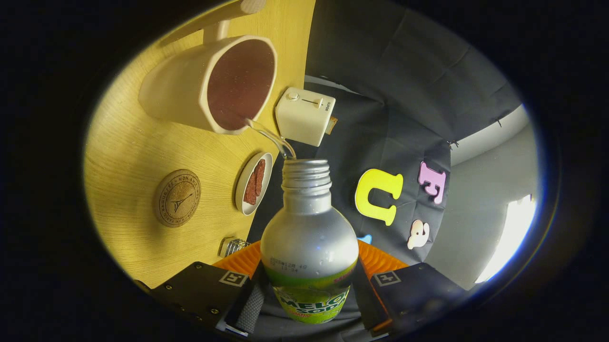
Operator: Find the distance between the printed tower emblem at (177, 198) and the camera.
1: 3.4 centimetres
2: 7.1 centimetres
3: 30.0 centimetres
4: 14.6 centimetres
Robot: 4
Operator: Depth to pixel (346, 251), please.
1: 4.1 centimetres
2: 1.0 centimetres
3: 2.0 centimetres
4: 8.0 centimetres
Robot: 4
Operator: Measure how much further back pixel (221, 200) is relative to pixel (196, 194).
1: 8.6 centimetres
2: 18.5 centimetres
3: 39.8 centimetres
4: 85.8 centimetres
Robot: 1
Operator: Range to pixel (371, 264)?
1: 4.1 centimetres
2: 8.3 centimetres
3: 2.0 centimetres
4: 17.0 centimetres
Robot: 2
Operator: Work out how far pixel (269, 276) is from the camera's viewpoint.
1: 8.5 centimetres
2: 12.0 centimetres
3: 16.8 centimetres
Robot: 1
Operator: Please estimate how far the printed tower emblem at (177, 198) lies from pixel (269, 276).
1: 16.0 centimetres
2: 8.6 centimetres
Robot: 1
